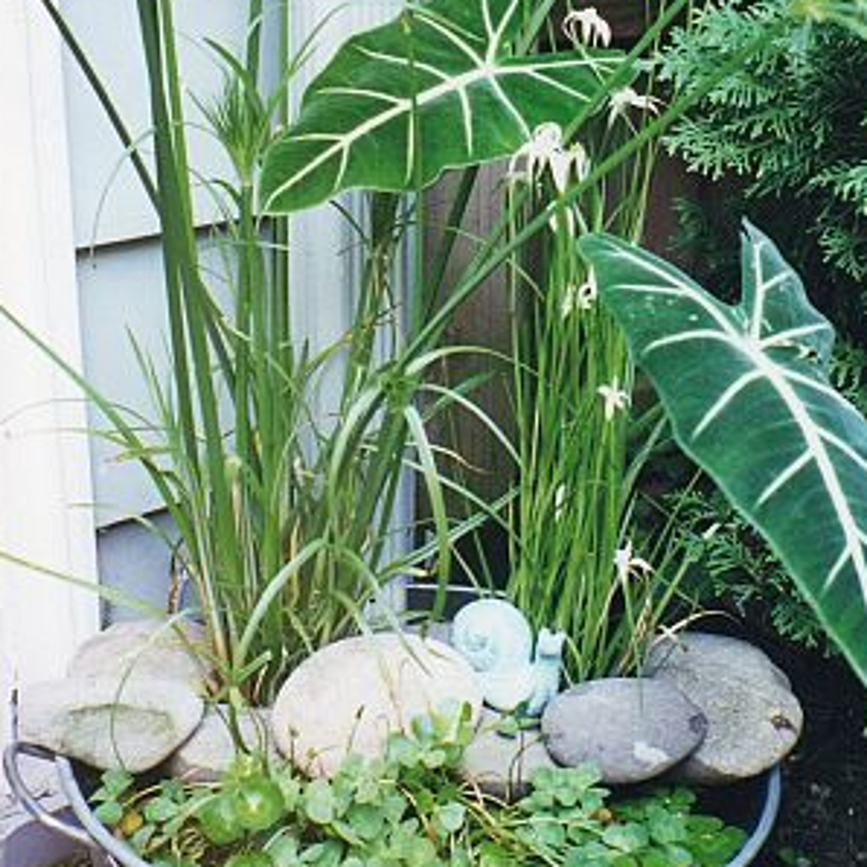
- length (the flat stone seen at (365, 696)) (feet): 0.6
- lens-to-flat stone seen at (365, 696) distance (feet): 6.7
- the garden ornament seen at (507, 656) observed depth (feet): 7.1
- the garden ornament seen at (507, 656) actual length (feet): 0.4
